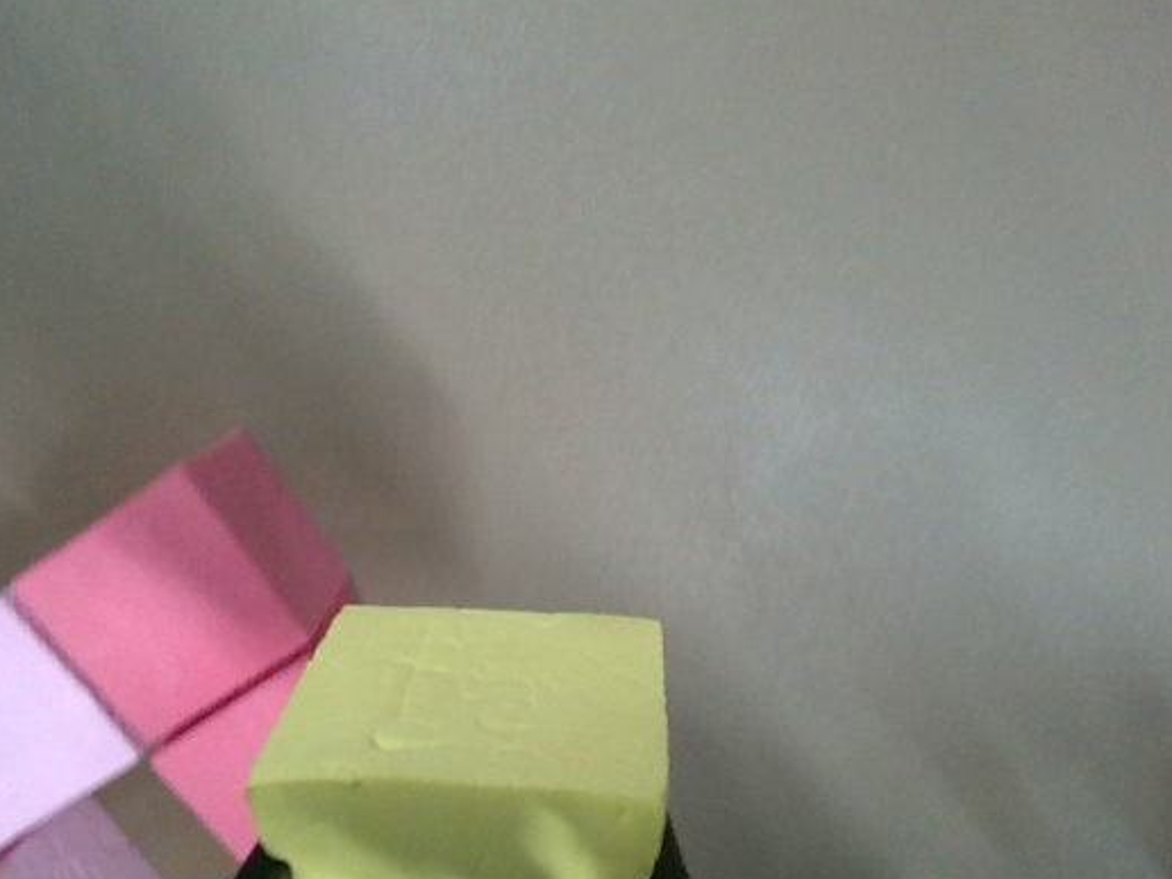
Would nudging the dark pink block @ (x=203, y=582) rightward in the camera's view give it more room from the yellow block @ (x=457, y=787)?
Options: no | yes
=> no
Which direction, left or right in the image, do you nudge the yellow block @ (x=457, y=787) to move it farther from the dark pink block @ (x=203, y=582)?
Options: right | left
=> right
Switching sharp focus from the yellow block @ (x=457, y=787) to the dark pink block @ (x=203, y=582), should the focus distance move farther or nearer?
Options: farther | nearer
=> farther
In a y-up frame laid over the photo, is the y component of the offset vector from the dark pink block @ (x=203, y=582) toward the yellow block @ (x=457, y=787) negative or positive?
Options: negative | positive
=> negative
